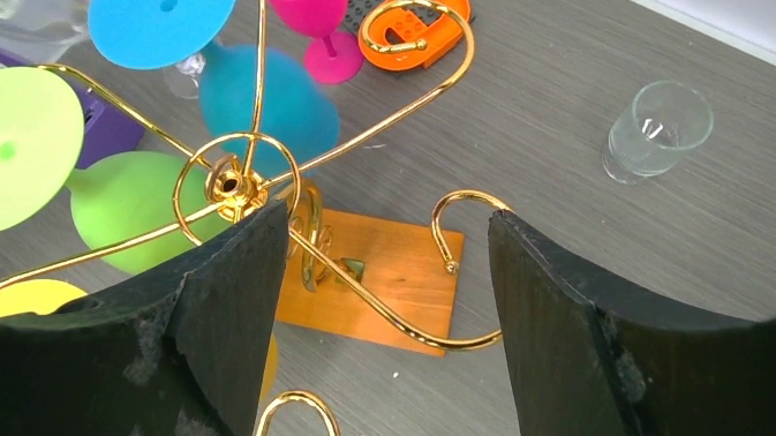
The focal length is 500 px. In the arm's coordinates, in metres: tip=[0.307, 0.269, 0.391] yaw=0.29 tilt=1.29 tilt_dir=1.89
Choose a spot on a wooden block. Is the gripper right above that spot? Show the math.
Wooden block: pixel (406, 277)
Spot straight below the gripper: (427, 327)
Error right in the image ≈ -0.019 m
Error up in the image ≈ 0.047 m
Image right, in the arm's axes = (cos(yaw), sin(yaw)) = (cos(0.29), sin(0.29)) = (0.958, 0.286)
Image up, in the arm's axes = (-sin(yaw), cos(yaw)) = (-0.286, 0.958)
Move = error right · image right + error up · image up = -0.019 · (0.958, 0.286) + 0.047 · (-0.286, 0.958) = (-0.032, 0.040) m
New position = tip + move = (0.307, 0.269) + (-0.032, 0.040) = (0.275, 0.309) m
Length of the move = √((-0.032)² + 0.040²) = 0.051 m
Lined up (within 0.02 m)? 0.051 ≥ 0.02, so no
